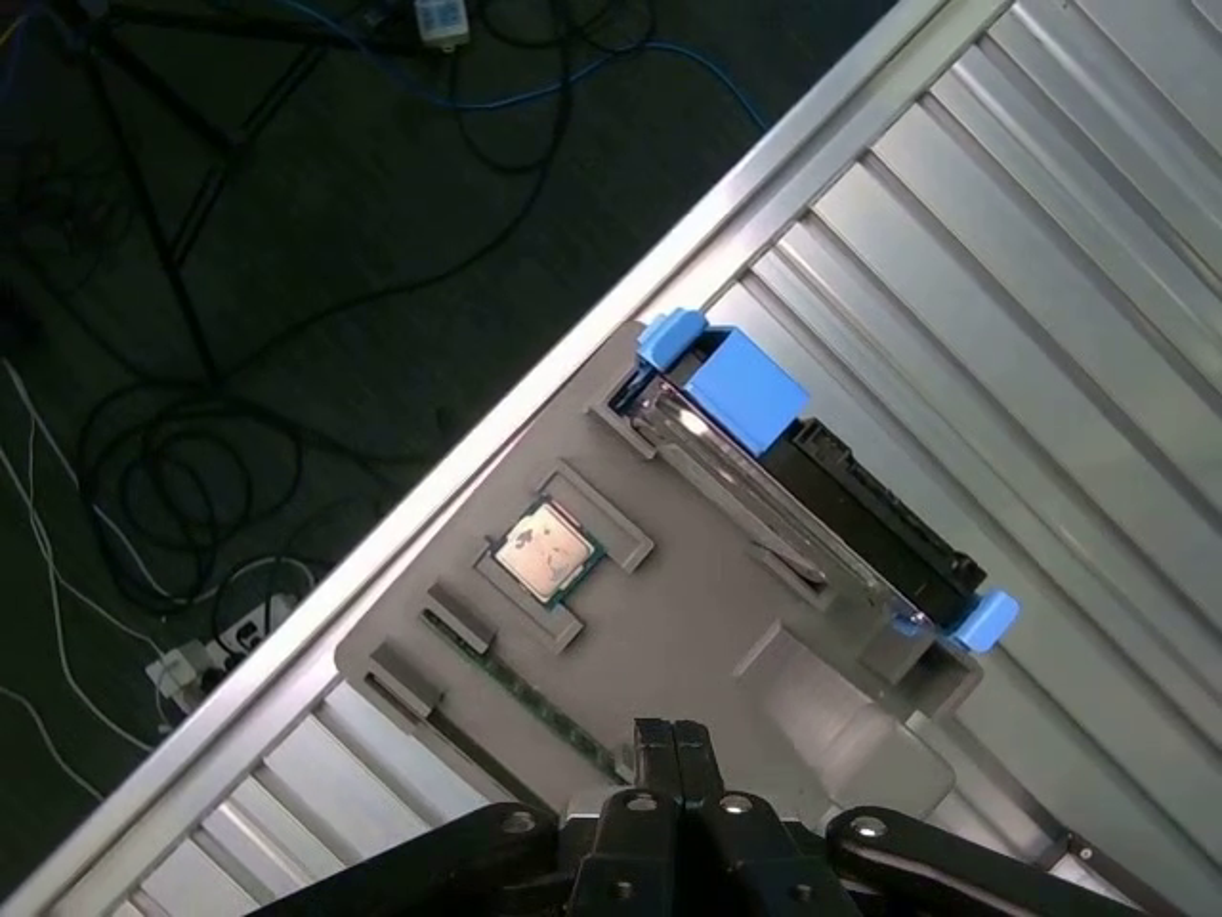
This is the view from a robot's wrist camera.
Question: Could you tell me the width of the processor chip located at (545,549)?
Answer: 3.5 centimeters

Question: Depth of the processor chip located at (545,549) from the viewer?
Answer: 32.6 centimeters

